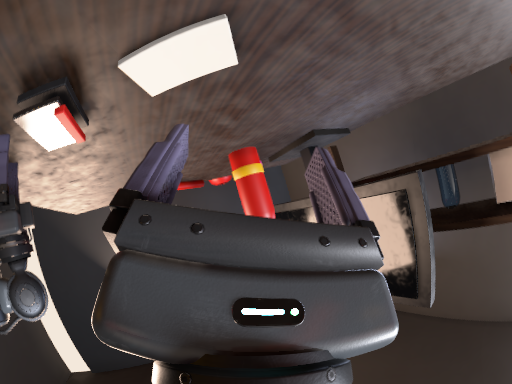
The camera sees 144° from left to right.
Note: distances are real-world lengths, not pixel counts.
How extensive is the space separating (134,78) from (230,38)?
0.114 metres

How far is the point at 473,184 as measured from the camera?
77.8 centimetres

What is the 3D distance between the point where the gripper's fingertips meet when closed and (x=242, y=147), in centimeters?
50.6

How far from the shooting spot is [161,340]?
0.034m

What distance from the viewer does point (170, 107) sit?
0.282 meters

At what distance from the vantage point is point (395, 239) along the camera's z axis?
528 mm

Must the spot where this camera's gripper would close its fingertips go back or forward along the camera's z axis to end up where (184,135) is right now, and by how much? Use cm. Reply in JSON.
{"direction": "back", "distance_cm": 2.5}

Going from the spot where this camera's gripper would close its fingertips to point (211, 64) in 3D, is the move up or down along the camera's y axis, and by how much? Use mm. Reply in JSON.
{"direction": "up", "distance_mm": 119}

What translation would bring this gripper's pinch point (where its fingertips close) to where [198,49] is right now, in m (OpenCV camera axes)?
(-0.057, -0.118, 0.021)

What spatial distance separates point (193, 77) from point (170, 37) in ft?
0.248

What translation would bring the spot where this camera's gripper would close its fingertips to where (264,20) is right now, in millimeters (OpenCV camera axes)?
(13, -149, 11)

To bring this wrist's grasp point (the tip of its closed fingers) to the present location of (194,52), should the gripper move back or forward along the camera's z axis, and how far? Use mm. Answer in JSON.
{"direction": "forward", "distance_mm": 24}

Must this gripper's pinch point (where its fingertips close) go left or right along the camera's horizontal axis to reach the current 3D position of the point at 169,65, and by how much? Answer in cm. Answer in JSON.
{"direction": "left", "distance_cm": 9.1}

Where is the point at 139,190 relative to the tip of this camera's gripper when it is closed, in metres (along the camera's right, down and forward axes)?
(-0.047, 0.031, -0.072)

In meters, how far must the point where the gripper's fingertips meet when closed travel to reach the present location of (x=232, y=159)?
0.527

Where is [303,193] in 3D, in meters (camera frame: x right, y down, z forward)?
(0.570, 0.018, 2.402)

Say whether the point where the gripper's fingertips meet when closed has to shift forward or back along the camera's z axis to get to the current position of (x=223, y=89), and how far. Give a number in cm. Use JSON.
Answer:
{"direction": "forward", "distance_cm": 13.3}

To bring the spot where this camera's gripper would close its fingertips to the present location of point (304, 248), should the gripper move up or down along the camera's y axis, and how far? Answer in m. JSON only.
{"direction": "down", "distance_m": 0.050}

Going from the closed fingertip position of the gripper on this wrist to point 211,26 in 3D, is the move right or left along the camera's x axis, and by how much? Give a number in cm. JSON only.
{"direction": "left", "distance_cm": 3.8}

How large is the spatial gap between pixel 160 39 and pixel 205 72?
0.079 m
